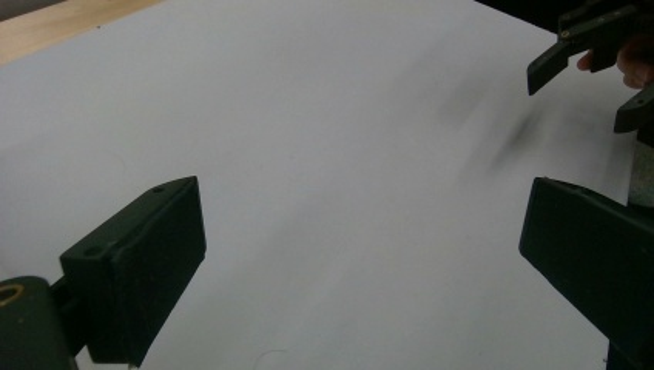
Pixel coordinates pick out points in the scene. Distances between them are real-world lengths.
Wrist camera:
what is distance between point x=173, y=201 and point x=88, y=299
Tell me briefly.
About 0.026 m.
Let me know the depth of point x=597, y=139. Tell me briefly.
Maybe 0.331 m.
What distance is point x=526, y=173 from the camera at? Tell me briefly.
Roughly 0.294 m.
